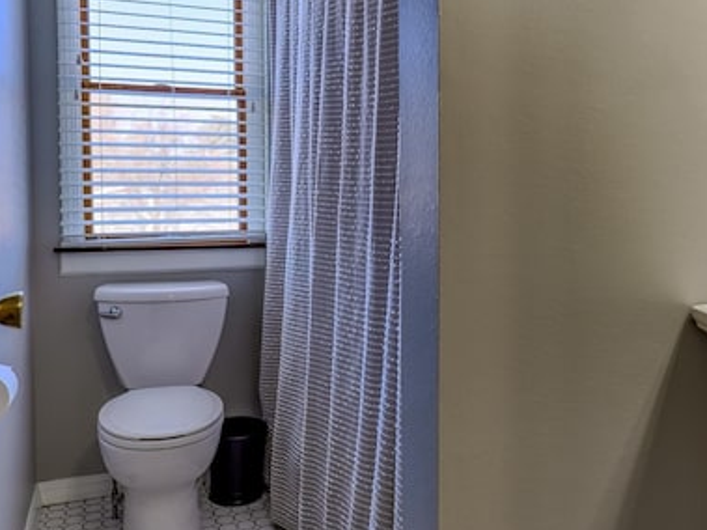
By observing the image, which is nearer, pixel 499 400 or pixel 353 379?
pixel 499 400

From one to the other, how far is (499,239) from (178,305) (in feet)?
4.97

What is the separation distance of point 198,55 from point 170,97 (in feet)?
0.68

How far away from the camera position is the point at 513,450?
1124 millimetres

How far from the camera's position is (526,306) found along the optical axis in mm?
1110

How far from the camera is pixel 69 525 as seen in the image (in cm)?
227

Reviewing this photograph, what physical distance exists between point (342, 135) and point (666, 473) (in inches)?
44.5

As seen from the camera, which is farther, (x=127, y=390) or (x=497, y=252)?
(x=127, y=390)

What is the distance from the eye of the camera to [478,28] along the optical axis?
1.04m

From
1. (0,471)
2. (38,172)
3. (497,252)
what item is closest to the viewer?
(497,252)

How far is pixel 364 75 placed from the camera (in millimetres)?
1599

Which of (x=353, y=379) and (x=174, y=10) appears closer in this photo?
(x=353, y=379)

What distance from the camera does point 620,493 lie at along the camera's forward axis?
121 cm

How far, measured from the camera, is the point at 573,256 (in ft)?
3.73

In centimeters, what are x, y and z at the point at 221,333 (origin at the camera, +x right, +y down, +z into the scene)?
(-51, 26, 248)

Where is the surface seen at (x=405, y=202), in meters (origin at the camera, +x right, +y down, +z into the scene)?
(0.10, -0.12, 1.17)

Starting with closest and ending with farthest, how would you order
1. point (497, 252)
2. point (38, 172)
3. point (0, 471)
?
point (497, 252) → point (0, 471) → point (38, 172)

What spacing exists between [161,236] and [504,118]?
5.68ft

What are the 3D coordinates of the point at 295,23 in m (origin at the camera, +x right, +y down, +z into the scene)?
(-0.20, -0.83, 2.15)

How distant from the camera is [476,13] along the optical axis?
1.04m

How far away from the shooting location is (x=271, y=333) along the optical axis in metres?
2.38

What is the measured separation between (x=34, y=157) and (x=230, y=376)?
1.10 meters

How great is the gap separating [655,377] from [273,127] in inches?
63.9
